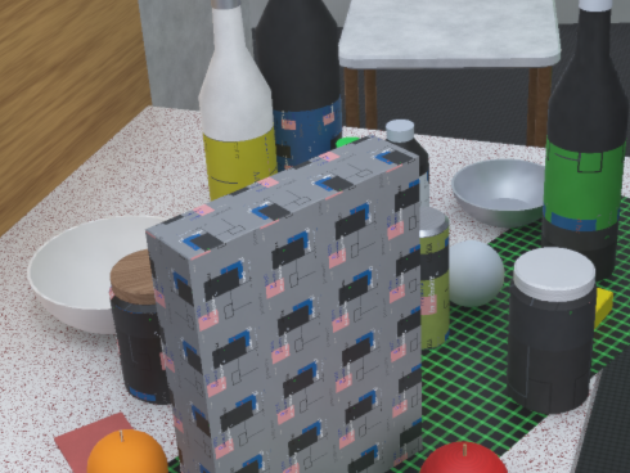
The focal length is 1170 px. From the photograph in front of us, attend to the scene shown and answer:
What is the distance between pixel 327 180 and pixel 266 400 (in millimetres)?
167

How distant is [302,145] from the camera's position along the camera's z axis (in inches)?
50.09

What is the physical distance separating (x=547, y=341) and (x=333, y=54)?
1.351 ft

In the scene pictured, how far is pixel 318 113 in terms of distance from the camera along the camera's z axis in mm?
1257

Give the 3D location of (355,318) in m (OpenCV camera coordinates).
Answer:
(0.031, 0.062, 0.890)

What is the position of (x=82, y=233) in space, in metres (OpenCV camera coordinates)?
(-0.251, -0.003, 1.257)

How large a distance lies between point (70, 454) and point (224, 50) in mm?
430

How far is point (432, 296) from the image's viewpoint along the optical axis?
3.603 ft

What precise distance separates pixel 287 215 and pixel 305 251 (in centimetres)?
3.7

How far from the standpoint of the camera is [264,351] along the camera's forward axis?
2.753ft

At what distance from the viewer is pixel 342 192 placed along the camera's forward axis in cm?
82.9

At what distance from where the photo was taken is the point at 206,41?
289.1cm

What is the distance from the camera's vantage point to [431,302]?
110.2cm

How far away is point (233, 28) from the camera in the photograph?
1.17 meters

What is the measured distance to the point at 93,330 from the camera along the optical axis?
1146 mm

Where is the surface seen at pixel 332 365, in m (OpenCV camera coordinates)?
(0.013, 0.098, 0.893)
